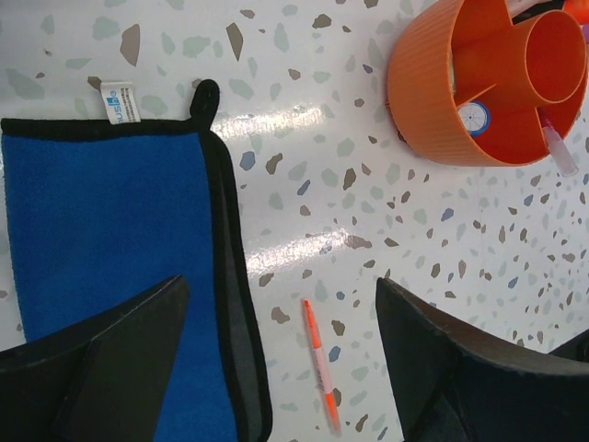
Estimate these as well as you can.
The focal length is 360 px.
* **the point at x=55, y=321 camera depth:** 23.0 cm
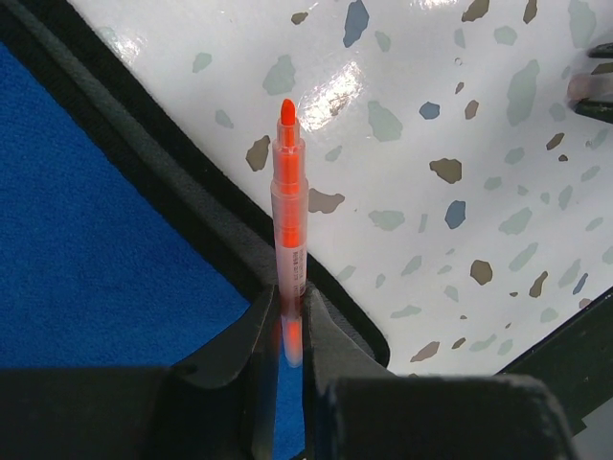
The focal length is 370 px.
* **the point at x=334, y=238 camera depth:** 18.1 cm
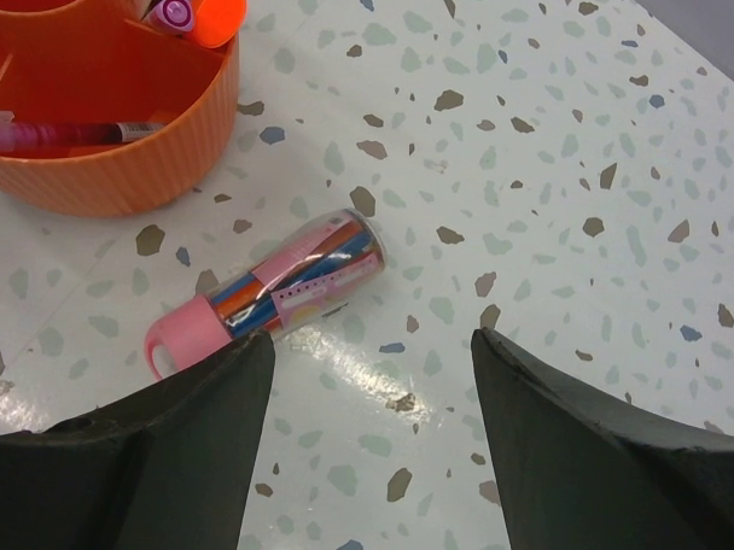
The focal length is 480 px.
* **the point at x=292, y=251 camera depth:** 25.2 cm
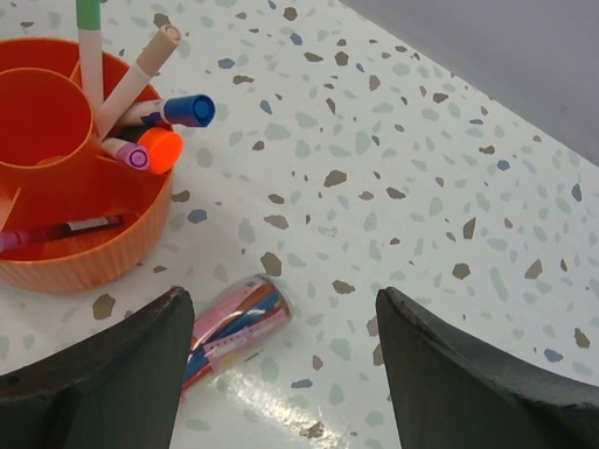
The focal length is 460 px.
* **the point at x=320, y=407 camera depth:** 33.7 cm
